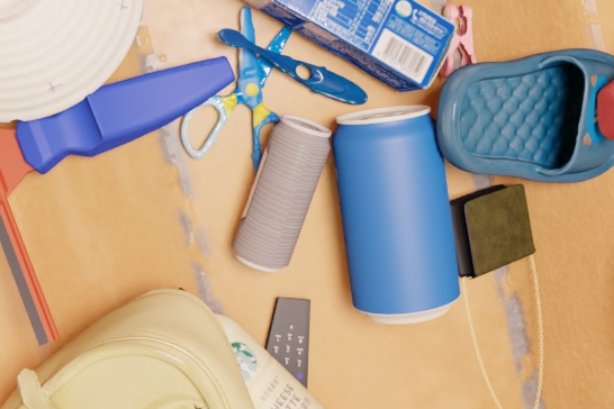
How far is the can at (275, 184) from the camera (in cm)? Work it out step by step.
Edges: (308, 120), (253, 268)
Physical span parallel to the image plane ≈ 11.3 cm
Apparent span = sqrt((308 - 253)^2 + (268 - 120)^2) = 158 px
Focal length ≈ 1030 px
Depth = focal length * physical span / apparent span = 1030 * 11.3 / 158 = 73.7 cm
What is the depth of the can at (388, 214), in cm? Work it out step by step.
Edges: (381, 108), (410, 323)
Physical span parallel to the image plane ≈ 15.7 cm
Apparent span = sqrt((410 - 381)^2 + (323 - 108)^2) = 217 px
Depth = focal length * physical span / apparent span = 1030 * 15.7 / 217 = 74.5 cm
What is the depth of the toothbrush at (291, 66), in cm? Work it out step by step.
Edges: (217, 36), (366, 99)
Physical span parallel to the image plane ≈ 11.8 cm
Apparent span = sqrt((366 - 217)^2 + (99 - 36)^2) = 162 px
Depth = focal length * physical span / apparent span = 1030 * 11.8 / 162 = 75.0 cm
